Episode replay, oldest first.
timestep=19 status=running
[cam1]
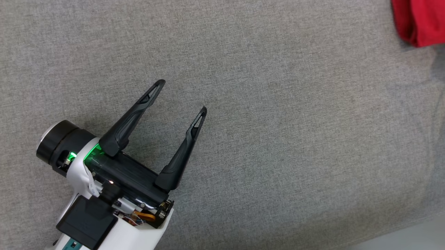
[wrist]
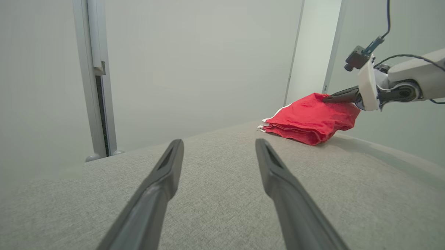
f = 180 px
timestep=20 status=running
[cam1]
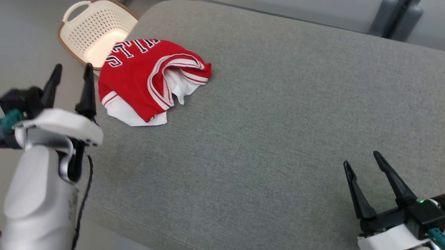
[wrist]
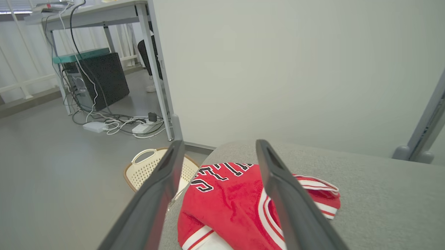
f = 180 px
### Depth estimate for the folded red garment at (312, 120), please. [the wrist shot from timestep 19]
41.1 centimetres

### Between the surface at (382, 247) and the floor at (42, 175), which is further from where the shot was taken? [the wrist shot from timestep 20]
The floor at (42, 175)

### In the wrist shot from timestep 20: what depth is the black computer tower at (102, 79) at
147.1 centimetres

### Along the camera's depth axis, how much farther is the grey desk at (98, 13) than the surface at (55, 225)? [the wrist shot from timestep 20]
22.1 centimetres

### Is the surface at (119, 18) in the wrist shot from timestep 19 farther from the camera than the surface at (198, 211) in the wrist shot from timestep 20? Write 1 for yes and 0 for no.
1

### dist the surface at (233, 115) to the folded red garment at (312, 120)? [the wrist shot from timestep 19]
52.1 centimetres

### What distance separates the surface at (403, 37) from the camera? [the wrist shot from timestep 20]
48.5 centimetres

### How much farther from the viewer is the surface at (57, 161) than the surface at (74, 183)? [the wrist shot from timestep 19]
24.5 centimetres

